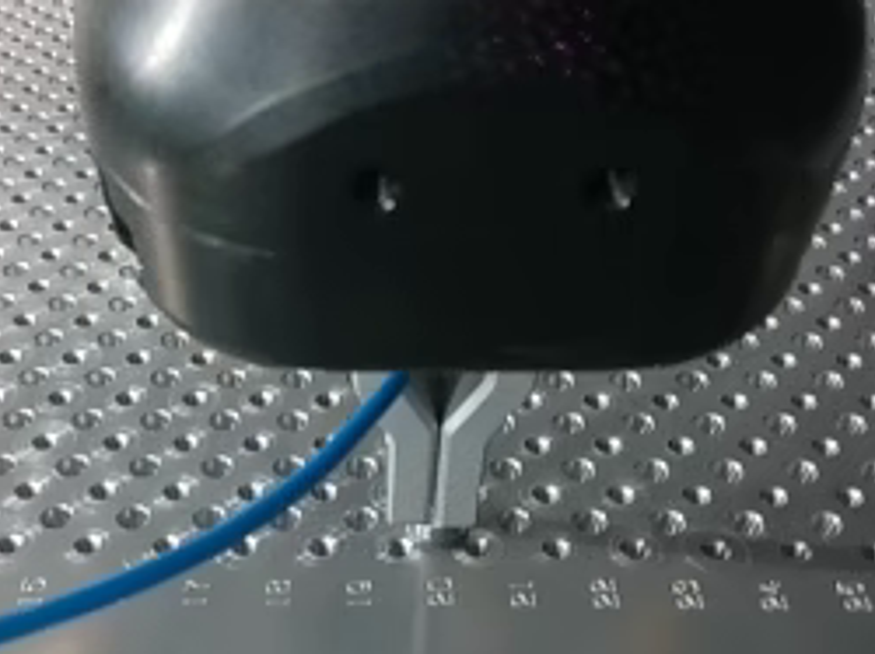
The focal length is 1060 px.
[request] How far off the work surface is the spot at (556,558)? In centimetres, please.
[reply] About 0.0 cm.
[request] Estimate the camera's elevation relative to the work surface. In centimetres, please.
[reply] About 19.9 cm.
